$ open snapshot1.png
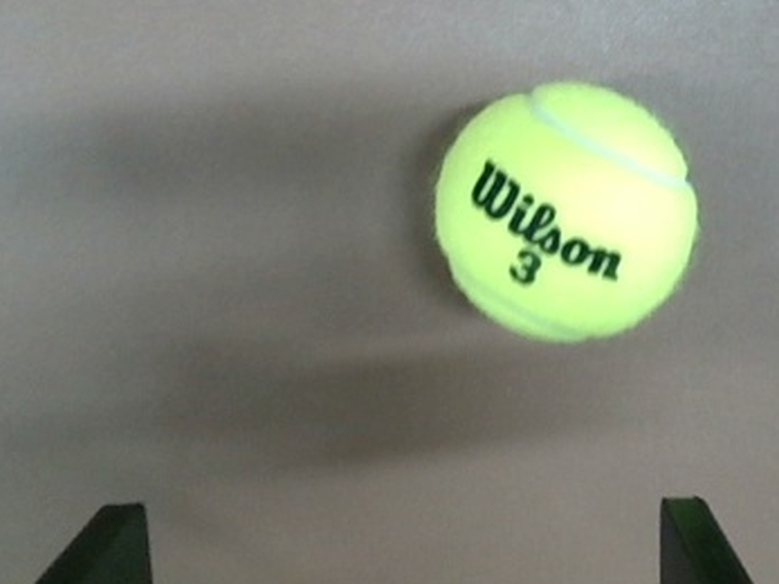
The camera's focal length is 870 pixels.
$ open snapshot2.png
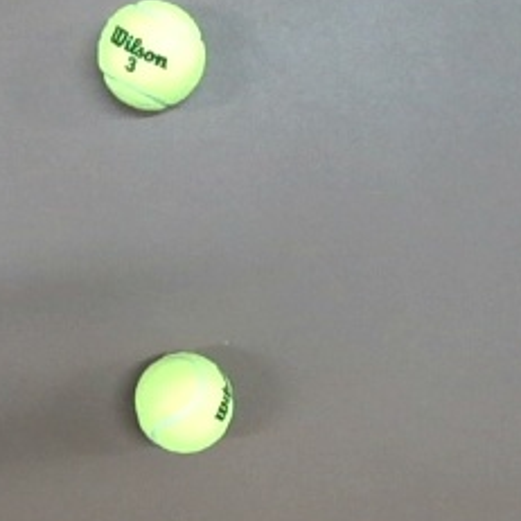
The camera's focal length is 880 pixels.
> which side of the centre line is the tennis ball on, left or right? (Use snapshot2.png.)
left
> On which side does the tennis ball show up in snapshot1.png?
right
